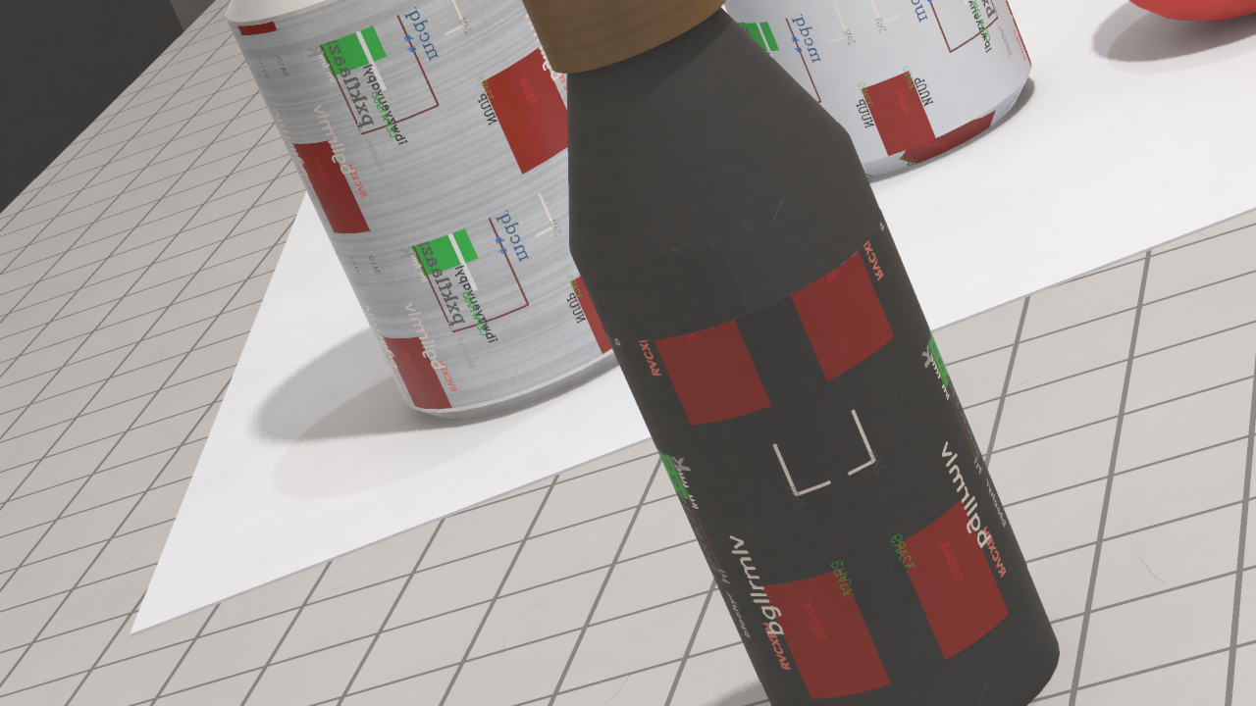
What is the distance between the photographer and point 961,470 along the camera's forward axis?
54.1 centimetres

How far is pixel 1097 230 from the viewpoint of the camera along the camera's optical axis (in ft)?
2.426

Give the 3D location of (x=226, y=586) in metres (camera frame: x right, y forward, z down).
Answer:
(-0.089, 0.757, 0.052)

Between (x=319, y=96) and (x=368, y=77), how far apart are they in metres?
0.014

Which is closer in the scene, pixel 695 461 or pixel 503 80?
pixel 695 461

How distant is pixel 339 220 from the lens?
2.572 ft

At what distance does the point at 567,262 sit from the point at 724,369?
0.838 ft

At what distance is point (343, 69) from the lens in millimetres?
759

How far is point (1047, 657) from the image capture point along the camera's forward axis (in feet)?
1.819

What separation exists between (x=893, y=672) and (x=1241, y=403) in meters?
0.118

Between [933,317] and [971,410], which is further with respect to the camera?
[933,317]

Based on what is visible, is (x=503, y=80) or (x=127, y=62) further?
(x=127, y=62)

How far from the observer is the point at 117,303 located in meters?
1.038

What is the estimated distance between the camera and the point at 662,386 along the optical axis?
531 mm

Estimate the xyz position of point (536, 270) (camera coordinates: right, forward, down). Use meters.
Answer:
(-0.021, 0.774, -0.019)

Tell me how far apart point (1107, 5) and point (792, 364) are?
39.8cm

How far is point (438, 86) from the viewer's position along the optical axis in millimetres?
760

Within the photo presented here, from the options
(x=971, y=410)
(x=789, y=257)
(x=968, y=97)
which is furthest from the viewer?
(x=968, y=97)

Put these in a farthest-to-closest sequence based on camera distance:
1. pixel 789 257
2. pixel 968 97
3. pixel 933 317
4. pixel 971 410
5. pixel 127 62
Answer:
pixel 127 62 → pixel 968 97 → pixel 933 317 → pixel 971 410 → pixel 789 257

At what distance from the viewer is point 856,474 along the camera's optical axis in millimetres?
529

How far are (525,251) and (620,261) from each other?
251 mm

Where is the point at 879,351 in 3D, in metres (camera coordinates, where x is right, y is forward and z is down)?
(0.039, 0.529, 0.000)

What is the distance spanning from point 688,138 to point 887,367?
4.8cm
